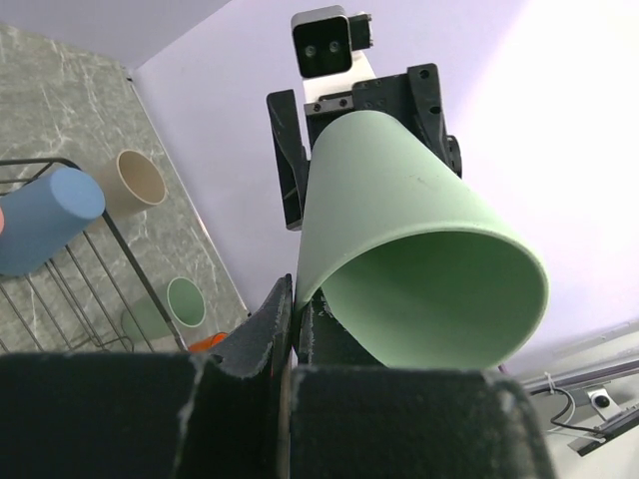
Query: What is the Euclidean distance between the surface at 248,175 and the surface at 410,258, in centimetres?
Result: 75.5 cm.
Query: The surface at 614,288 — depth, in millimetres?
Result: 821 mm.
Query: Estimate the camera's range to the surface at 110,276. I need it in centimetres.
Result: 58.6 cm.
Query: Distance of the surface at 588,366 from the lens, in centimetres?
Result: 80.9 cm.
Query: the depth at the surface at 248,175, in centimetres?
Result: 90.0 cm.
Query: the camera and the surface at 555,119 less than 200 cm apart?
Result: Yes.
